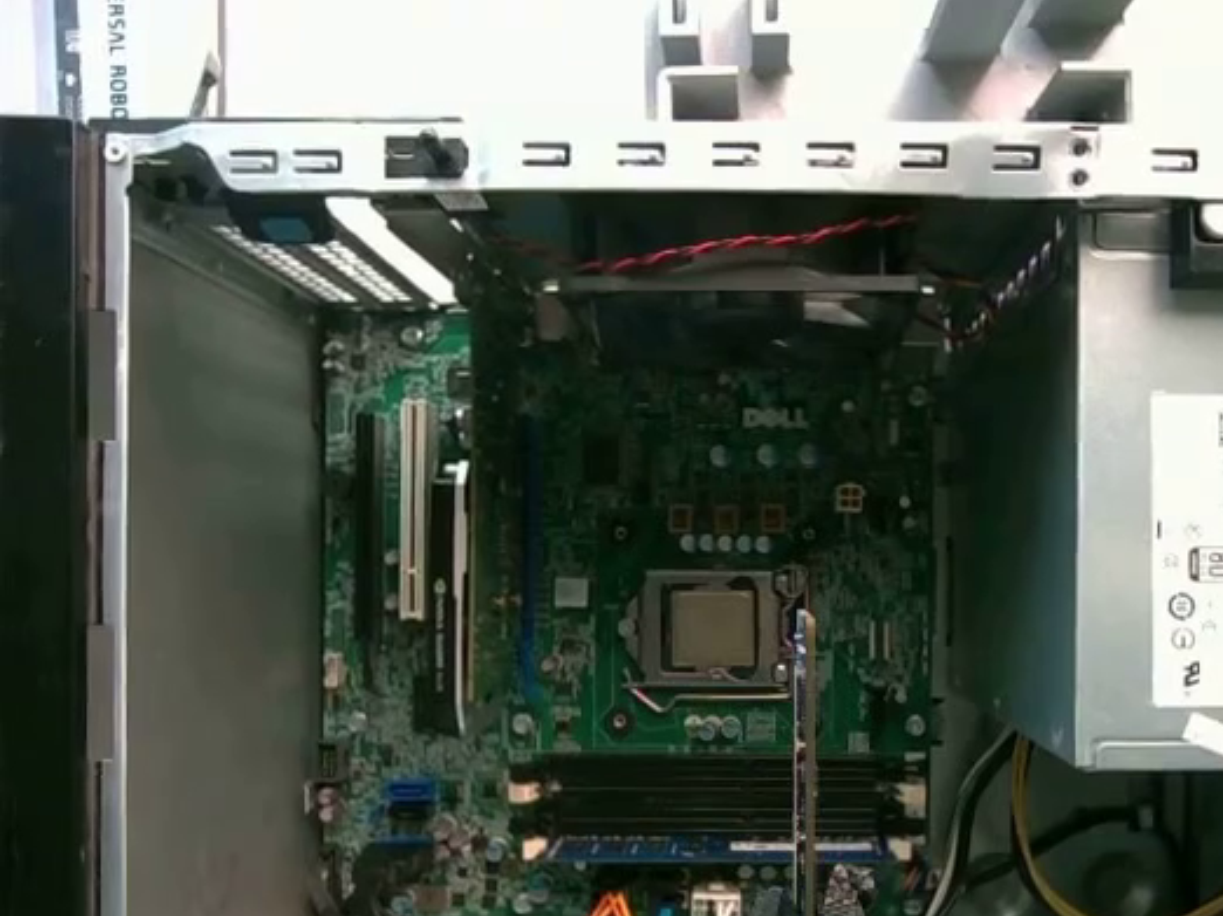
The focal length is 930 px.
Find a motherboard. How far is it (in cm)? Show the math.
Location: (586, 539)
Opposite edges: (326, 608), (933, 615)
Span in pixels = sqrt((933 - 326)**2 + (615 - 608)**2) = 607 px
Actual span ~ 24.2 cm
Depth = focal length * actual span / span in pixels = 930 * 24.2 / 607 = 37.1 cm
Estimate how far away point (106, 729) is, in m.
0.221
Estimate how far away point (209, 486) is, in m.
0.301
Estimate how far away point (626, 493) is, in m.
0.371
